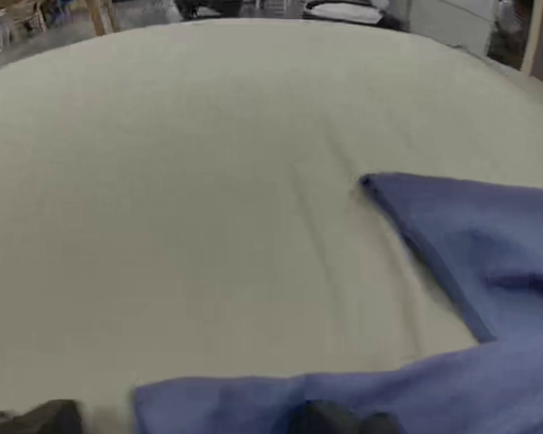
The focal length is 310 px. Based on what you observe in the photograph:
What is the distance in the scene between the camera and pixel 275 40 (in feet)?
1.43

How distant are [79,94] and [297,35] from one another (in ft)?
1.21

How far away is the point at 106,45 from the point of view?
1.588 ft

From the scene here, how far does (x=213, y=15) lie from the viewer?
2.87 metres

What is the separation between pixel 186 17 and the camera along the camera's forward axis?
2828 millimetres

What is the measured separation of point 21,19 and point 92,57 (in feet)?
20.82

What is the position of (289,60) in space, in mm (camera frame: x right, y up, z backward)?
(32, 194, -358)

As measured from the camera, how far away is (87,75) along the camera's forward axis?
0.34 meters

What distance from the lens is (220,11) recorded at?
9.350 ft

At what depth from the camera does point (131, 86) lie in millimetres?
290

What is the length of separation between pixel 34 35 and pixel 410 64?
6.69 meters

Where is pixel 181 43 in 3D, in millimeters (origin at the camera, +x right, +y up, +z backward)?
(-121, 279, -427)

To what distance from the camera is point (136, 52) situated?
408mm

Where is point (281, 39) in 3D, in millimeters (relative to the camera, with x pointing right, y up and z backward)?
(31, 284, -451)

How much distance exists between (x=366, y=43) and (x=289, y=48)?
181 millimetres

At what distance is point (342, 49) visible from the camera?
42.6 cm
